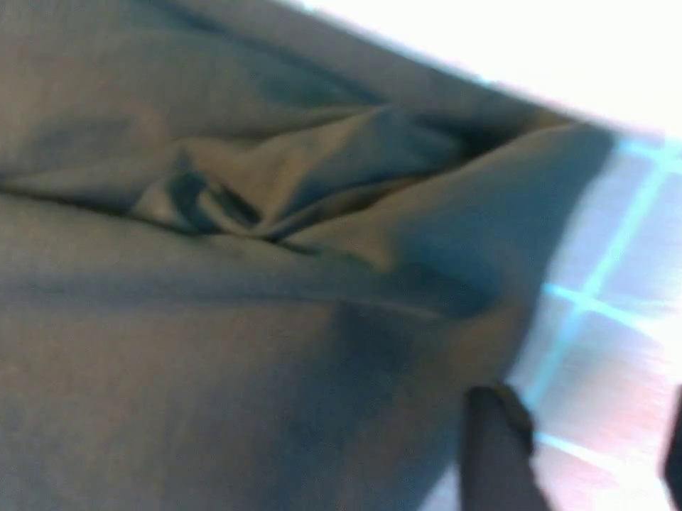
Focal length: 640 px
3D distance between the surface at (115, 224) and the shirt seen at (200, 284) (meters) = 0.031
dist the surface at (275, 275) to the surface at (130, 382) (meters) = 0.060
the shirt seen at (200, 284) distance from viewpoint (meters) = 0.192
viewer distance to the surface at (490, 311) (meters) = 0.182
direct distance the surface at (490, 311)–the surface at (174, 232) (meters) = 0.095
